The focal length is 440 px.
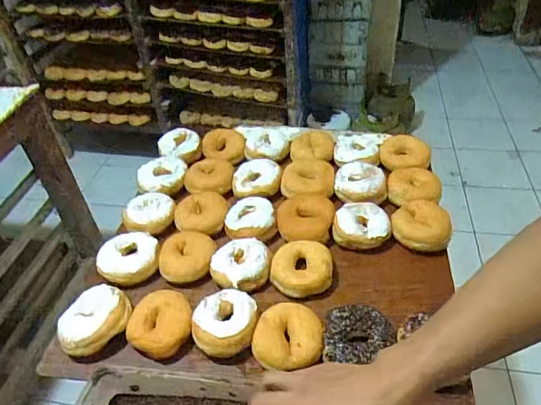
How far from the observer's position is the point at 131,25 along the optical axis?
1.979 metres

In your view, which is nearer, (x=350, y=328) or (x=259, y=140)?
(x=350, y=328)

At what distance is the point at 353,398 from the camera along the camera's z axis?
392 mm

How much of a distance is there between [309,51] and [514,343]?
1.935 metres

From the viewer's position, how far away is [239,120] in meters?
2.143

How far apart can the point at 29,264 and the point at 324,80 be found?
1568mm

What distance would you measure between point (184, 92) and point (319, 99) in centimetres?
67.1

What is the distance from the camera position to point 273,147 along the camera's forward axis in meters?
0.915

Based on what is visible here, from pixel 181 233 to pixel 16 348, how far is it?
1.002 metres

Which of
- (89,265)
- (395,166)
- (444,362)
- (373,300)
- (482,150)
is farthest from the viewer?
(482,150)

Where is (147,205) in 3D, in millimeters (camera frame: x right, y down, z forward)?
(-222, 5, 795)

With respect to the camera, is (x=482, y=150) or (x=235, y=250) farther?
(x=482, y=150)

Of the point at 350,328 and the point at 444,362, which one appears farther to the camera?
the point at 350,328

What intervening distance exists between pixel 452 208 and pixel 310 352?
72.54 inches

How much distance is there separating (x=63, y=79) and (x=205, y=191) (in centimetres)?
199.3

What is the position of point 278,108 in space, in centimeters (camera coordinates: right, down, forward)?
(3.7, -44.6, 207.8)

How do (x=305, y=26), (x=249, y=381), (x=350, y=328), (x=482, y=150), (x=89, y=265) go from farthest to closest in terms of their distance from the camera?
(x=482, y=150) > (x=305, y=26) > (x=89, y=265) > (x=350, y=328) > (x=249, y=381)

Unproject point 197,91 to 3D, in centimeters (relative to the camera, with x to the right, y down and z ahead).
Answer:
(-33.8, -51.7, 204.3)

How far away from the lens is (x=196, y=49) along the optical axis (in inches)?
74.65

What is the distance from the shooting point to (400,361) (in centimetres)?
39.8

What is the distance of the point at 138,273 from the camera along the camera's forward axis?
0.689 metres

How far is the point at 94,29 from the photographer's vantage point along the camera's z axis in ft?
6.728

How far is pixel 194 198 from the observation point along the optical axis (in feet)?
2.651
